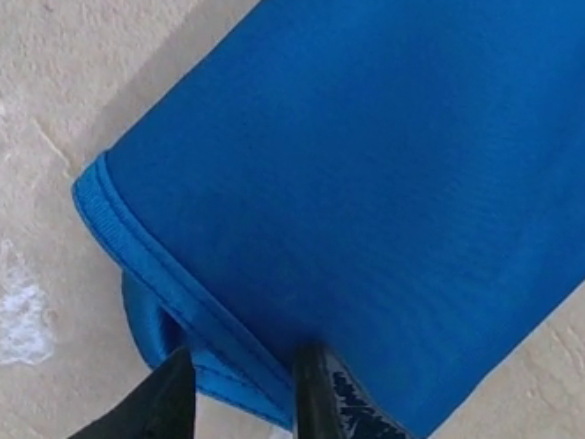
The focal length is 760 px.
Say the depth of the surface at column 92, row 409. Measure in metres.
Looks like 0.171 m.
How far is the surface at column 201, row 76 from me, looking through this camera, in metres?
It's 0.137 m away.
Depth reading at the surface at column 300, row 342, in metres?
0.149 m.
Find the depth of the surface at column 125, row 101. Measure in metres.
I'd say 0.145 m.
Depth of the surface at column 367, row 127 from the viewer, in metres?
0.138 m from the camera.
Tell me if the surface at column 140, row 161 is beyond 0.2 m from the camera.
No
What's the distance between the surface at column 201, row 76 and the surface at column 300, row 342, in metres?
Approximately 0.054 m.
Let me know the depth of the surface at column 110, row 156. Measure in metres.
Estimated at 0.138 m.
